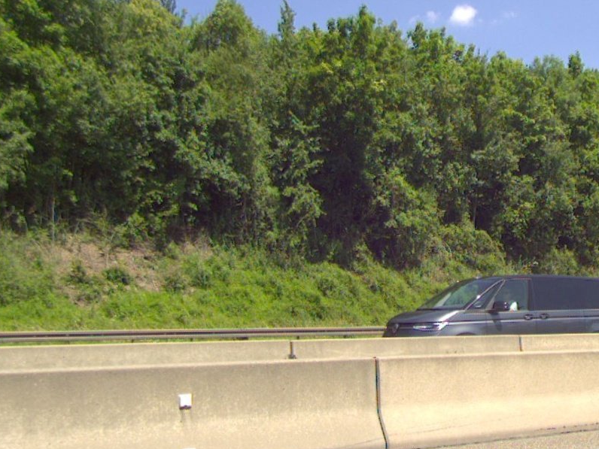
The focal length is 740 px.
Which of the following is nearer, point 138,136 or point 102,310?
point 102,310

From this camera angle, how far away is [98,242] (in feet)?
115

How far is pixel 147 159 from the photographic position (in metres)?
35.9

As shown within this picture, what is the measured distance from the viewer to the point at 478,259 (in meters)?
43.7

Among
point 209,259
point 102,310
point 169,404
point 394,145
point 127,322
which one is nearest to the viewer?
point 169,404

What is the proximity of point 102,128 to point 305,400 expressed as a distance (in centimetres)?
3093

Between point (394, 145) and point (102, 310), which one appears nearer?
point (102, 310)

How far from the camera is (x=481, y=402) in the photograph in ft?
23.7

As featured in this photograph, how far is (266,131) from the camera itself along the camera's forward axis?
42.8m

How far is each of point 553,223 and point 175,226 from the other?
1000 inches

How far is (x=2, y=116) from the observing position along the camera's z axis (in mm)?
31654

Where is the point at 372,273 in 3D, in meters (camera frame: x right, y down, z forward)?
(3.80, 2.43, 37.95)

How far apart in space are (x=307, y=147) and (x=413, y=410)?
111ft

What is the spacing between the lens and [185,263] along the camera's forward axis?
35.1 m

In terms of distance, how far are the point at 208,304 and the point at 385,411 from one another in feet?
80.2

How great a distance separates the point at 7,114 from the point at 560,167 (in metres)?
30.8

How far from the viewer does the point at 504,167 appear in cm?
4444

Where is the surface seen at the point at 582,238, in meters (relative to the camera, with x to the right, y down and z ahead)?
(18.69, 0.80, 47.07)

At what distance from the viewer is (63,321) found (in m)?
28.1

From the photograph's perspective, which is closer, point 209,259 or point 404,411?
point 404,411

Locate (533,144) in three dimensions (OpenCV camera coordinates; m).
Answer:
(15.22, -5.06, 47.23)

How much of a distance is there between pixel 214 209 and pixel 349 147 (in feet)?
25.7

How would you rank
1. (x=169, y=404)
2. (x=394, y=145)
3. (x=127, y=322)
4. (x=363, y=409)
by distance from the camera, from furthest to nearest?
(x=394, y=145), (x=127, y=322), (x=363, y=409), (x=169, y=404)
